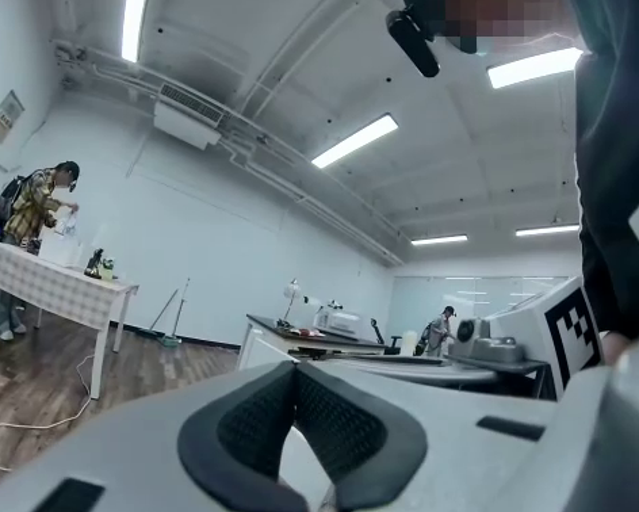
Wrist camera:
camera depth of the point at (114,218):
196 cm
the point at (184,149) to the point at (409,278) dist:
607 cm
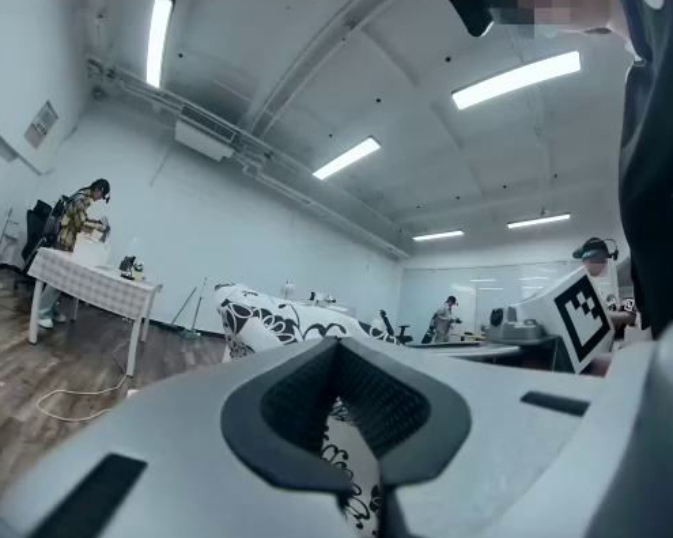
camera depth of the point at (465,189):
394 cm
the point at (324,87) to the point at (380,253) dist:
463 cm
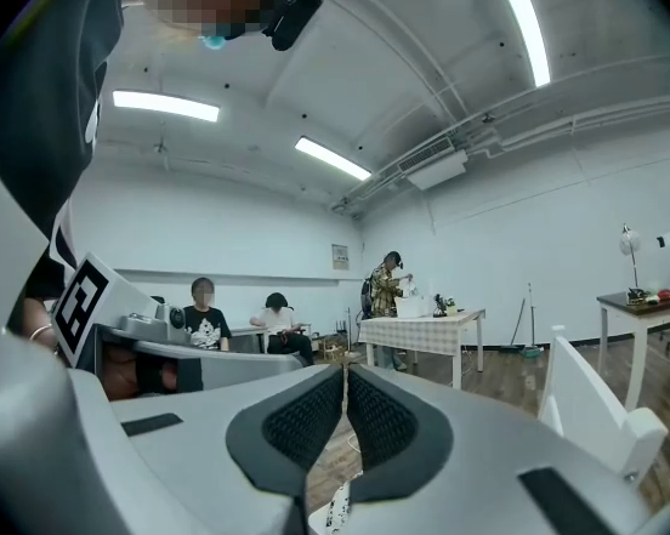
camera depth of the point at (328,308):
364 cm
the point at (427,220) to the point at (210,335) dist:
367 cm
